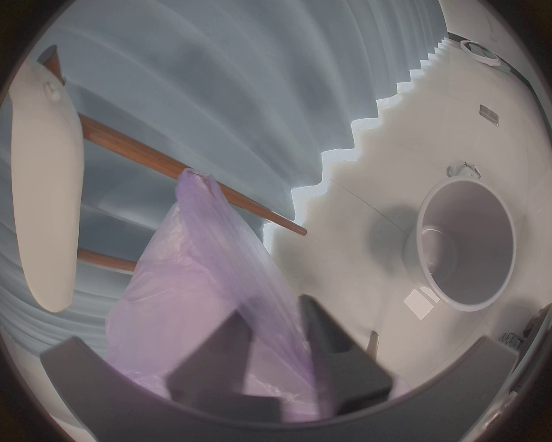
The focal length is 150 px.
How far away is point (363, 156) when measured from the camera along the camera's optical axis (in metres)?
0.515

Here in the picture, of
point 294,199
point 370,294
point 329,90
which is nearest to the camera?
point 329,90

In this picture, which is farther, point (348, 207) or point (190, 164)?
point (348, 207)

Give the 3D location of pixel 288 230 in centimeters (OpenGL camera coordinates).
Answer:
(5.1, -3.8, -61.3)

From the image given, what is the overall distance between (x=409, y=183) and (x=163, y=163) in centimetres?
65.6

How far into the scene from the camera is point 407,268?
334mm

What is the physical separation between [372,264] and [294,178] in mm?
396

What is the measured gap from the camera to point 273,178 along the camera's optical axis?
1.658ft

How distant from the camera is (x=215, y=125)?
31.3cm

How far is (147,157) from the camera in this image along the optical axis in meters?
0.155

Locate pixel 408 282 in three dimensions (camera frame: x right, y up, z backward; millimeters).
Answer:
(385, -176, -323)

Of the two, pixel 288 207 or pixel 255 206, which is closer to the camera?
pixel 255 206

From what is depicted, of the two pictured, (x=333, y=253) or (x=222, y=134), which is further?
(x=333, y=253)

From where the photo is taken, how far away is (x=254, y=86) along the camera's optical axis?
0.235m

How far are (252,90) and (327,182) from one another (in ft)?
1.434

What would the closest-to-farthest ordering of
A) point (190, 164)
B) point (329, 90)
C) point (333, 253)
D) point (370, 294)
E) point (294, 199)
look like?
1. point (190, 164)
2. point (329, 90)
3. point (370, 294)
4. point (333, 253)
5. point (294, 199)

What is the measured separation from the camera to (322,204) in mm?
561

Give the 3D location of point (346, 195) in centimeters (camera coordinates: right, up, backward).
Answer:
(26.1, 9.8, -51.6)

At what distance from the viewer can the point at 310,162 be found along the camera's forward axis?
457mm

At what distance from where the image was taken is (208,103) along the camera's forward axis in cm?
26.6

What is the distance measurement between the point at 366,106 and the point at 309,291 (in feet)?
2.504

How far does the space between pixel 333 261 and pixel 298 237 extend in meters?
0.164

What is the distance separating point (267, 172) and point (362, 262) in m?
0.420
